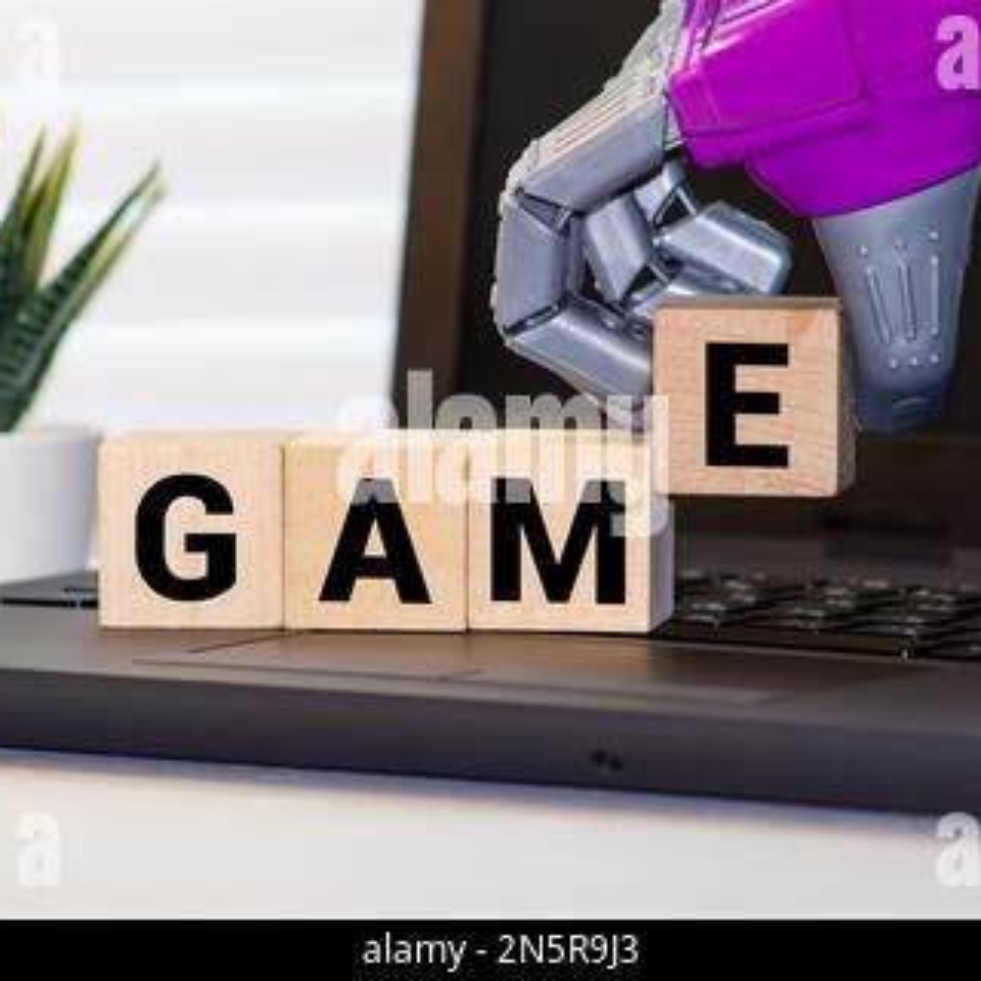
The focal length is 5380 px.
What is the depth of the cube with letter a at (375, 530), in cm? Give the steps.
Endpoints: (375, 431), (375, 631)
Actual span ≈ 3.1 cm
Span in the image = 631 − 431 = 200 px
Distance from the camera = focal length × actual span / span in the image = 5380 × 3.1 / 200 = 83.4 cm
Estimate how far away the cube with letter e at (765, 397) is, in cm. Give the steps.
Endpoints: (650, 400), (853, 400)
Actual span ≈ 3.2 cm
Span in the image = 853 − 650 = 203 px
Distance from the camera = focal length × actual span / span in the image = 5380 × 3.2 / 203 = 84.8 cm
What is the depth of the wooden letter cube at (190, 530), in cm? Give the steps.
Endpoints: (190, 431), (190, 629)
Actual span ≈ 3.1 cm
Span in the image = 629 − 431 = 198 px
Distance from the camera = focal length × actual span / span in the image = 5380 × 3.1 / 198 = 84.2 cm
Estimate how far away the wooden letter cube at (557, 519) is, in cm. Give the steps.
Endpoints: (466, 531), (674, 531)
Actual span ≈ 3.2 cm
Span in the image = 674 − 466 = 208 px
Distance from the camera = focal length × actual span / span in the image = 5380 × 3.2 / 208 = 82.8 cm
